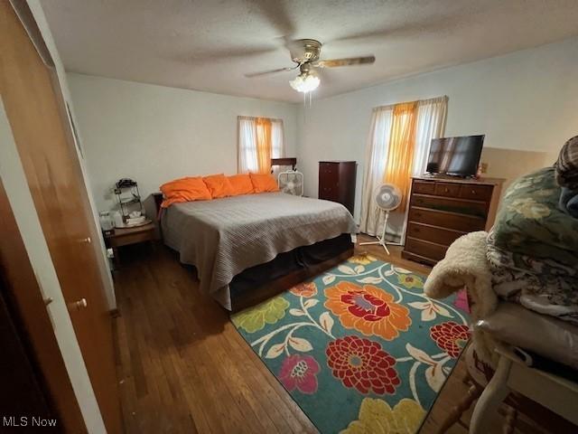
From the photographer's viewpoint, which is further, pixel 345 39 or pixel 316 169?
pixel 316 169

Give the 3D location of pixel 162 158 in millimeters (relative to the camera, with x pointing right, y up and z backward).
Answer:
(-1892, 869, -3395)

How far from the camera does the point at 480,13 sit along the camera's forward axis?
1594 millimetres

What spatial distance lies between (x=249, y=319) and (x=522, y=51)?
363cm

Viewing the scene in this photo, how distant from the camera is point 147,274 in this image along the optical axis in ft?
8.68

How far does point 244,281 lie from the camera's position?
2.03 metres

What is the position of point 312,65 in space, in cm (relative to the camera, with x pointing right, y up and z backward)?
(22, 141, -212)

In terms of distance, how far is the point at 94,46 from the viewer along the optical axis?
2.03 m

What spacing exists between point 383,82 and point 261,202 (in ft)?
8.09

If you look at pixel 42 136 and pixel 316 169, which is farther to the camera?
pixel 316 169

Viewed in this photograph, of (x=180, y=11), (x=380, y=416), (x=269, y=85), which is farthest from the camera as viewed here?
(x=269, y=85)

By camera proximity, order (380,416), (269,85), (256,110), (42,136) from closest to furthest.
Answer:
(42,136), (380,416), (269,85), (256,110)

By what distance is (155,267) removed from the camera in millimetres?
2824

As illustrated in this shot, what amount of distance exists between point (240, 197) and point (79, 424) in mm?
3030

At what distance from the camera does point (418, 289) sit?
2.28m

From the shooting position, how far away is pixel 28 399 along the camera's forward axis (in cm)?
37

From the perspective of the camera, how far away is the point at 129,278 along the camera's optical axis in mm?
2559

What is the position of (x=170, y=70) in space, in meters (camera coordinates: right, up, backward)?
(-1.39, 1.70, -2.66)

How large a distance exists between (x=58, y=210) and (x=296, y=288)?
6.34 ft

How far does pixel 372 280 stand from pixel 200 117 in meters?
3.44

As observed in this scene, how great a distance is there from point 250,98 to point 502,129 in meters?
3.57

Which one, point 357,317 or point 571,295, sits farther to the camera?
point 357,317

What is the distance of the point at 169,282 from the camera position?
8.13 ft
